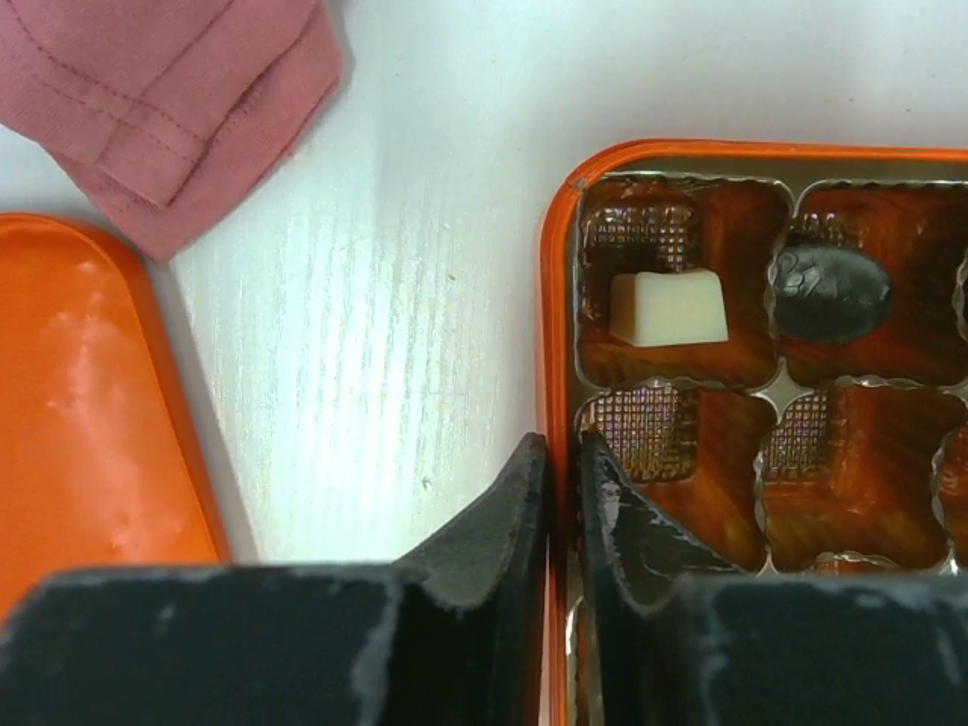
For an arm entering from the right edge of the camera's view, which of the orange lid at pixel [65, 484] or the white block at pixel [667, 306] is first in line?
The white block.

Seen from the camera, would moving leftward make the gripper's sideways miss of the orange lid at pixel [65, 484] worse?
No.

